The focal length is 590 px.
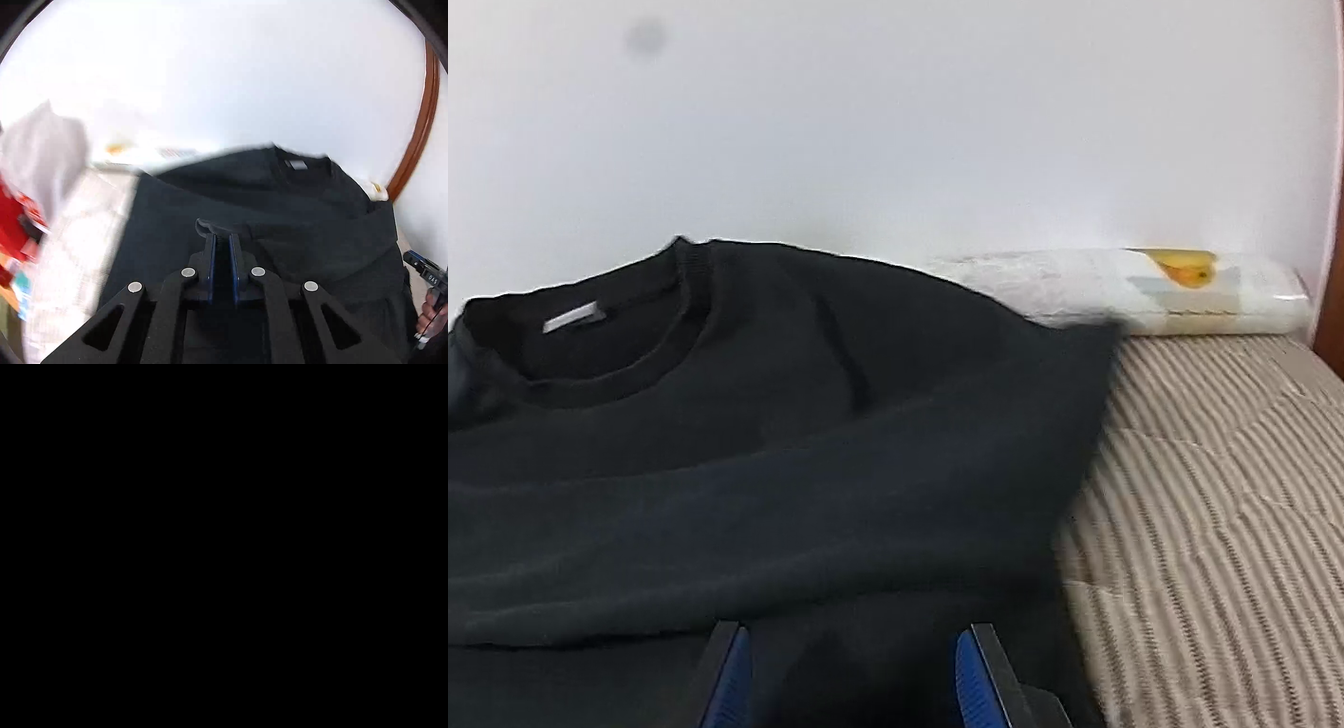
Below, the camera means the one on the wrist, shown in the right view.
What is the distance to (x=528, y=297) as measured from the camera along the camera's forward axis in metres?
0.34

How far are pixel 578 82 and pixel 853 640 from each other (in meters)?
0.36

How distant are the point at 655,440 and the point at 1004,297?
0.22 m

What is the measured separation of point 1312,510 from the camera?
0.22m

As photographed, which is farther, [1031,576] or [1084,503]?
[1084,503]

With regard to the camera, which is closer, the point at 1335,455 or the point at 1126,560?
the point at 1126,560

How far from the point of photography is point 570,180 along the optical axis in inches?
13.28

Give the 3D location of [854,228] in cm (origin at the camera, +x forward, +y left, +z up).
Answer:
(37.2, 2.5, 8.7)

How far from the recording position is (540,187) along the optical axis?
0.34 meters

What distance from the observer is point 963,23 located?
0.31 m

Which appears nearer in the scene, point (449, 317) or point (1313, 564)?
point (1313, 564)

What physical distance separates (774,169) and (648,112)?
0.09 m

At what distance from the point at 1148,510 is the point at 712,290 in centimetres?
25.8

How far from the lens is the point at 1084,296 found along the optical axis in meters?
0.35

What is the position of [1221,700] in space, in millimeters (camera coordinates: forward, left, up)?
(152, -114, -105)

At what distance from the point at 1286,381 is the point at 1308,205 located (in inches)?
6.66

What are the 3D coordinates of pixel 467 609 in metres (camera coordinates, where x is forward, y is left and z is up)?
(0.174, 0.171, -0.090)

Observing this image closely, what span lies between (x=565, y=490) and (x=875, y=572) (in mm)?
161

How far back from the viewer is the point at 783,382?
0.29 metres

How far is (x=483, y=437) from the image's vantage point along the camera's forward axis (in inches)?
11.88

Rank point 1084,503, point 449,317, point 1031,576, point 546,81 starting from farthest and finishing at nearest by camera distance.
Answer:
1. point 449,317
2. point 546,81
3. point 1084,503
4. point 1031,576

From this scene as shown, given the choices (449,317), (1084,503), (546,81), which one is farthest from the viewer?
(449,317)

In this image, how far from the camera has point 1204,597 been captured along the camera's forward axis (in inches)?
7.48
